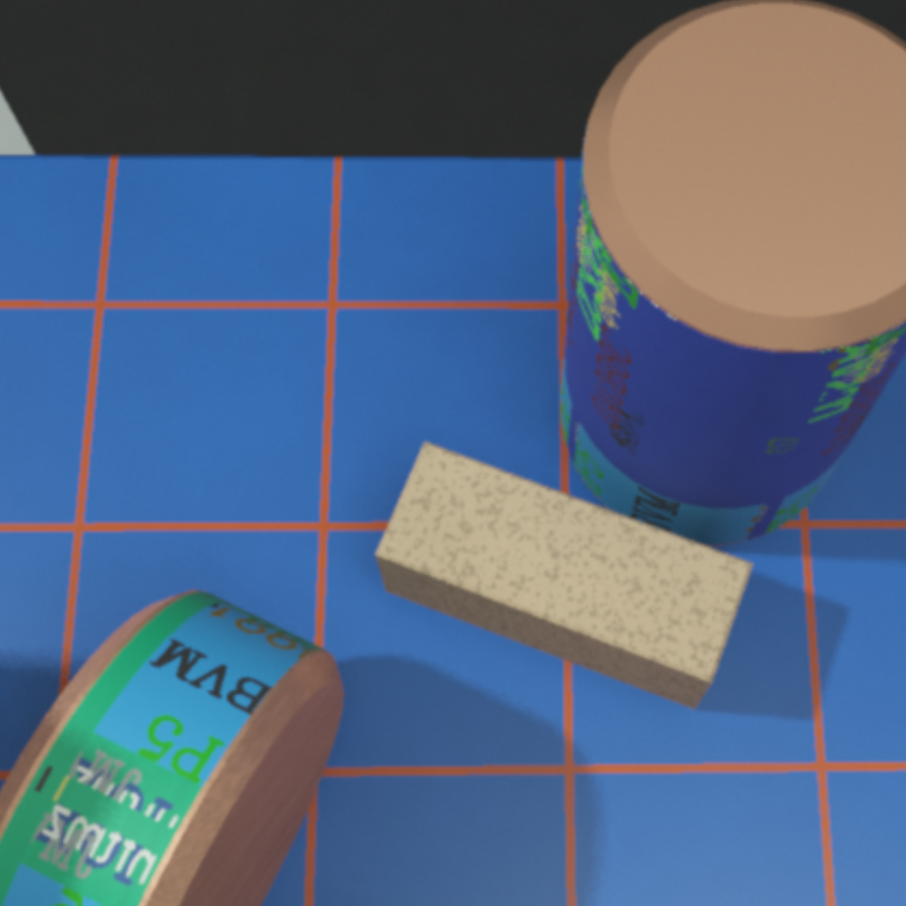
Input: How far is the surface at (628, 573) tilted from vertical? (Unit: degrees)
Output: 90
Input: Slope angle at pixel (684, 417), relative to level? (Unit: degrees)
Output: 90
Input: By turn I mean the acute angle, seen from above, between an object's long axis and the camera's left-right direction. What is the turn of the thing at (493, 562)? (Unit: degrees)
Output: 22
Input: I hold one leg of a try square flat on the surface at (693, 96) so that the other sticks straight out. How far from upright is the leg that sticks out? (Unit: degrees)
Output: 0
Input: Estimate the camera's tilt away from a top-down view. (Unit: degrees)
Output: 19
